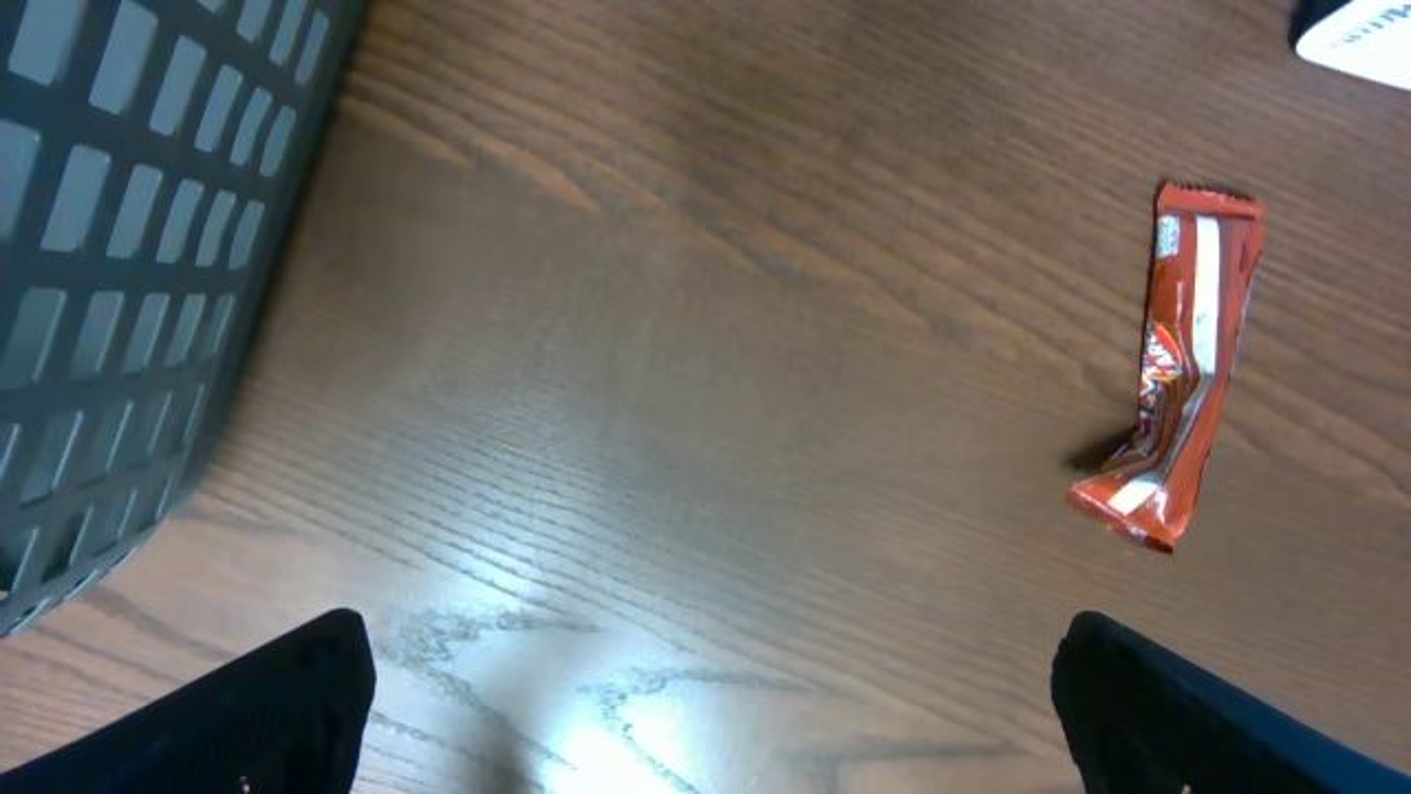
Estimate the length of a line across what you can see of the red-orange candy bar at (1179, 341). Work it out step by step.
Real size ≈ 17.3 cm
Edge pixels: (1121, 531), (1225, 192)
Apparent size = √((1225 − 1121)² + (531 − 192)²) = 355 px
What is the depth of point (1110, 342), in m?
0.347
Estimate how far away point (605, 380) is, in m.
0.330
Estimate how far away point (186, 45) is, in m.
0.187
